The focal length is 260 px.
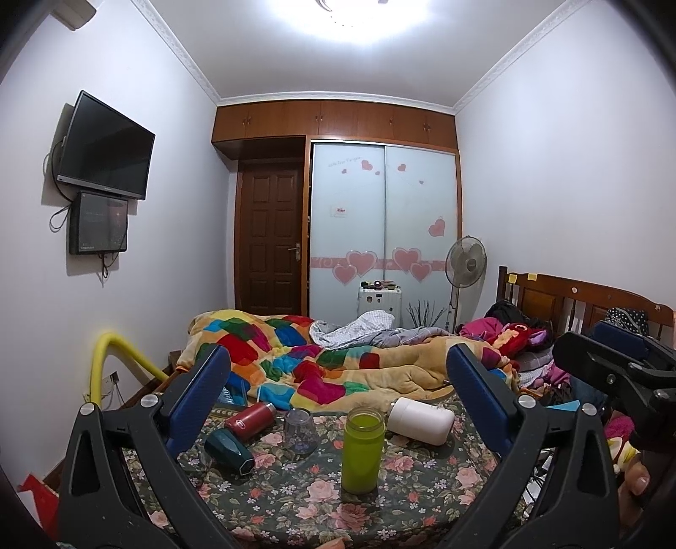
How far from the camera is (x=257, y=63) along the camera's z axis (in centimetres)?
154.4

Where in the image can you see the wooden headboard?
(591,295)

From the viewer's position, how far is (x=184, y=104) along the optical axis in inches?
58.65

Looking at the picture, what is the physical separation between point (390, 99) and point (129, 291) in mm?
2714

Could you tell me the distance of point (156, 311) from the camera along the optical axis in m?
1.451

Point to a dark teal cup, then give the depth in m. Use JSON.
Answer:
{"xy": [231, 451], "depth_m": 0.349}

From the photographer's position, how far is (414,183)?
90.57 inches

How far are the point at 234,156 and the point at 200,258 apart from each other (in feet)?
4.277

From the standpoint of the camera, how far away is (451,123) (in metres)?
2.238

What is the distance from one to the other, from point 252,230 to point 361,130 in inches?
63.79

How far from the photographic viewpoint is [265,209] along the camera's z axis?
284.7cm

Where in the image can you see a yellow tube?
(98, 365)

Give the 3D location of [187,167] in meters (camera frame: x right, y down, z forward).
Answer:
(-1.262, -0.880, 1.781)

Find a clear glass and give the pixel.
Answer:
(299, 430)

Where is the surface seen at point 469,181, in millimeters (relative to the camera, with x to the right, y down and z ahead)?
(1237, -854, 2129)

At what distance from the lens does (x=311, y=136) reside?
2191mm

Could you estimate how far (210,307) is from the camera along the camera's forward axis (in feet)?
7.910

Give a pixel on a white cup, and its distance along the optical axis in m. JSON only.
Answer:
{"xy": [420, 419], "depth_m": 0.437}

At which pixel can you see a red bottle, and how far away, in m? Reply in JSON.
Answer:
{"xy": [249, 416], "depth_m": 0.465}

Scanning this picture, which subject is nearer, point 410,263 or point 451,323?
point 451,323

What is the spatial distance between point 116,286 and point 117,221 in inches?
14.07
